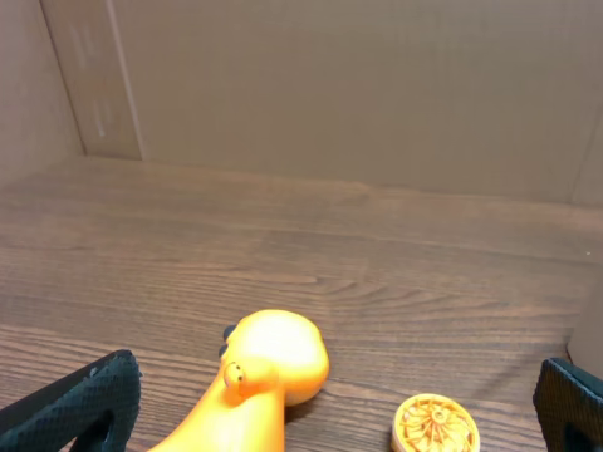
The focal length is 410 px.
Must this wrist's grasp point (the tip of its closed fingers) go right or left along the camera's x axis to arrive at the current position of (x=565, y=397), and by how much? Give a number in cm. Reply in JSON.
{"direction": "right", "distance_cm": 4.6}

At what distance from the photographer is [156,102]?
636 mm

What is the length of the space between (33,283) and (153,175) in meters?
0.272

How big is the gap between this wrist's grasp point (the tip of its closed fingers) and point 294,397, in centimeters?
17.9

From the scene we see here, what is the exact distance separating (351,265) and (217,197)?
23.6 centimetres

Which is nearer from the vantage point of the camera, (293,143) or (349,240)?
(349,240)

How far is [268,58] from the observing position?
0.560 meters

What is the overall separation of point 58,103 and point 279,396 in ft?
2.080

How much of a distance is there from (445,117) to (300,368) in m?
0.417

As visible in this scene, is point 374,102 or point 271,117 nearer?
point 374,102

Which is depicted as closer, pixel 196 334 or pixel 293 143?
pixel 196 334

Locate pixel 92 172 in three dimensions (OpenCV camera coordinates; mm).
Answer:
(-319, -82, 658)

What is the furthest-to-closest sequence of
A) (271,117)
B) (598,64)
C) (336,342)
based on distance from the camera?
1. (271,117)
2. (598,64)
3. (336,342)

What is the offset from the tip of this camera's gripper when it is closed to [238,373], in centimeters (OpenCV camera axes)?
(-4.0, 4.1, 11.6)

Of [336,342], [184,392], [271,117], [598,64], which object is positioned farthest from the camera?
[271,117]

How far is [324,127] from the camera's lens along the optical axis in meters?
0.588

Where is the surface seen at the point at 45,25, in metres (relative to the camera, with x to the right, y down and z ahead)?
(-0.366, -0.289, 0.622)

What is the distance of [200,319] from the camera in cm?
36.2

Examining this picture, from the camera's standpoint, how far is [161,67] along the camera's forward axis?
1.988ft

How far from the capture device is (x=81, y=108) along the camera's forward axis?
67.6cm

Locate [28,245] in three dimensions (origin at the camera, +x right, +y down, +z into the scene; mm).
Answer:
(-296, 21, 472)

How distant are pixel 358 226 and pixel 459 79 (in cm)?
23.3

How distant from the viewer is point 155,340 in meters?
0.341

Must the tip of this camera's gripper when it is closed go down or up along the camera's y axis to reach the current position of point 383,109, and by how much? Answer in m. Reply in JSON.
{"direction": "up", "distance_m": 0.194}

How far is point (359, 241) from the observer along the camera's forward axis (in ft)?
1.549

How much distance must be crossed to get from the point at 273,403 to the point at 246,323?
0.064m

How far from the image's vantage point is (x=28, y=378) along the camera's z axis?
31.2 centimetres
